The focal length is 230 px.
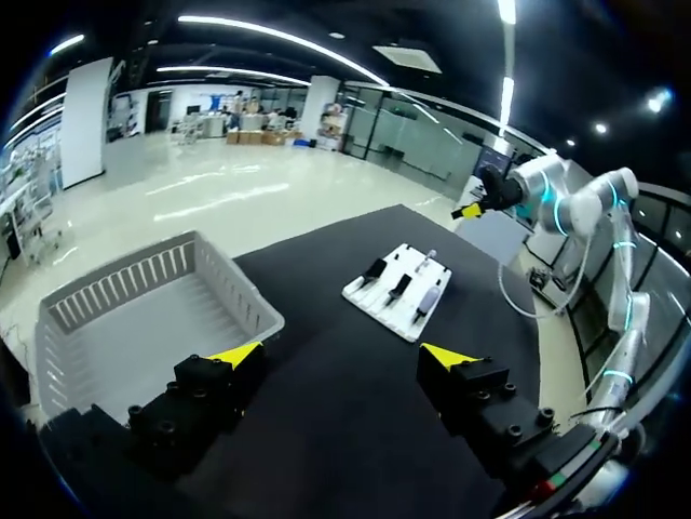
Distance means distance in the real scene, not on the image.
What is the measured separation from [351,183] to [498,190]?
326.6 centimetres

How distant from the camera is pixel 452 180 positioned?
409.6cm

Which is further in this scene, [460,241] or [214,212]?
[214,212]

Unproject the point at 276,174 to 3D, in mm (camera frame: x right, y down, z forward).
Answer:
(-1099, -1354, 3176)

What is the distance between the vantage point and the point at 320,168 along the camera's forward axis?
12.402 feet

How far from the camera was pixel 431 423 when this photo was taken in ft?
0.741

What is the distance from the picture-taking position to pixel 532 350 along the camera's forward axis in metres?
0.378

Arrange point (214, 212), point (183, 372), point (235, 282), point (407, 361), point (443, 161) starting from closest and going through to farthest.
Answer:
point (183, 372), point (235, 282), point (407, 361), point (214, 212), point (443, 161)

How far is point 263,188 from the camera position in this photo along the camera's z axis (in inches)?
105.71

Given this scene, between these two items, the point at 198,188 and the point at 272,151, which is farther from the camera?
the point at 272,151

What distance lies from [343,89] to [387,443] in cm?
651.6

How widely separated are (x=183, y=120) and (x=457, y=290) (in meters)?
7.304

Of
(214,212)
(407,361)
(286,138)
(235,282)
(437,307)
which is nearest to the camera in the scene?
(235,282)

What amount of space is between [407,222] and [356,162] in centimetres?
441.0

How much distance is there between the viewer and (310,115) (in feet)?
15.487

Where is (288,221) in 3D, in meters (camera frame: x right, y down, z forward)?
(-0.585, -0.410, 2.143)

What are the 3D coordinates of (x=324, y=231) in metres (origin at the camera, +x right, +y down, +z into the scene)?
(-0.062, -0.080, 0.576)

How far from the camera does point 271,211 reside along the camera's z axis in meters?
2.229

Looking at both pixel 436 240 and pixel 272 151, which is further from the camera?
pixel 272 151

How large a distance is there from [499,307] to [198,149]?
5819mm

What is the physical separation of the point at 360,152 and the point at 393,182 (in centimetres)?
175.9

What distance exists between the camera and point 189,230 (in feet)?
1.006

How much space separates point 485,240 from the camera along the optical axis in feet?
6.474
